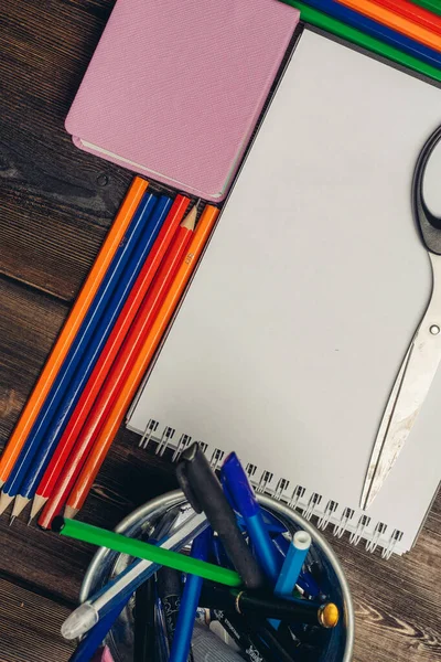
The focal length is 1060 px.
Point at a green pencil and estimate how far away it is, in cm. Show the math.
Position in the image: (144, 552)
Edge pixels: (52, 523), (241, 583)
Size in pixels = √((241 − 52)² + (583 − 523)²) = 198 px
Physical size ≈ 7.1 cm
Depth = focal length × physical size ÷ size in pixels = 1060 × 7.1 ÷ 198 = 38.0 cm
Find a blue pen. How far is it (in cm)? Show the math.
Position in the image: (127, 582)
Edge pixels: (63, 636), (204, 515)
Size in pixels = √((204 − 63)² + (636 − 515)²) = 186 px
Physical size ≈ 6.9 cm
Depth = focal length × physical size ÷ size in pixels = 1060 × 6.9 ÷ 186 = 39.3 cm
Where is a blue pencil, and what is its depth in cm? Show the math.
Position in the image: (94, 346)
Edge pixels: (14, 514), (164, 196)
Size in pixels = √((164 − 14)² + (514 − 196)²) = 352 px
Physical size ≈ 14.8 cm
Depth = focal length × physical size ÷ size in pixels = 1060 × 14.8 ÷ 352 = 44.6 cm
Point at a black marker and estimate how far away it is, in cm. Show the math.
Position in the image: (217, 512)
Edge pixels: (184, 451), (258, 587)
Size in pixels = √((258 − 184)² + (587 − 451)²) = 155 px
Physical size ≈ 5.5 cm
Depth = focal length × physical size ÷ size in pixels = 1060 × 5.5 ÷ 155 = 37.6 cm
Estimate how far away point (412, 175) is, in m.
0.44
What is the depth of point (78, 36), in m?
0.46
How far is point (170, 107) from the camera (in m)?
0.44
